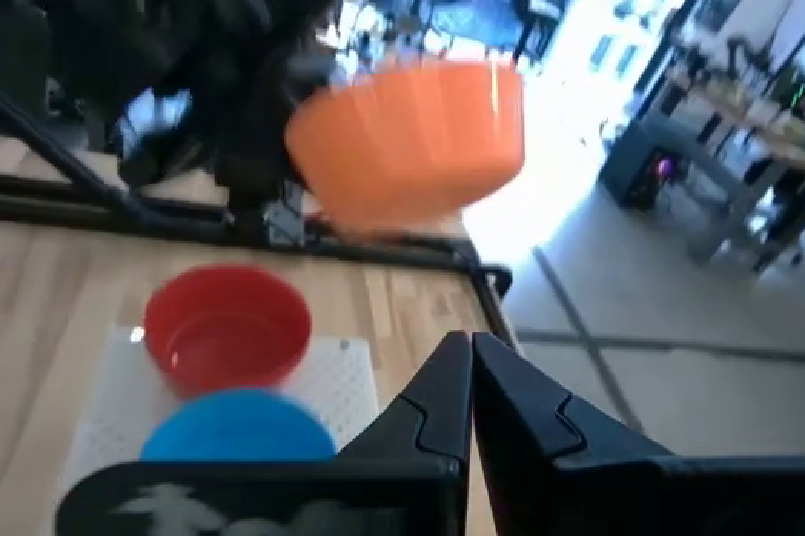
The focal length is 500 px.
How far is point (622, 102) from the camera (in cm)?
506.8
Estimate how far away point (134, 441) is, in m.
0.342
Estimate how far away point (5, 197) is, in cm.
62.5
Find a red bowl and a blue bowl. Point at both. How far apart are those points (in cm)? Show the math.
Red bowl: at (226, 321), depth ~ 42.3 cm
Blue bowl: at (240, 424), depth ~ 34.5 cm
Offset in the image plane ~ 7.6 cm
Depth offset = 42.3 - 34.5 = 7.8 cm
Total distance = sqrt(offset in the image plane**2 + depth offset**2) = sqrt(7.6**2 + 7.8**2) = 10.9 cm
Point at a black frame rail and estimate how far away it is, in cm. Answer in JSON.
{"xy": [83, 205], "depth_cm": 65.9}
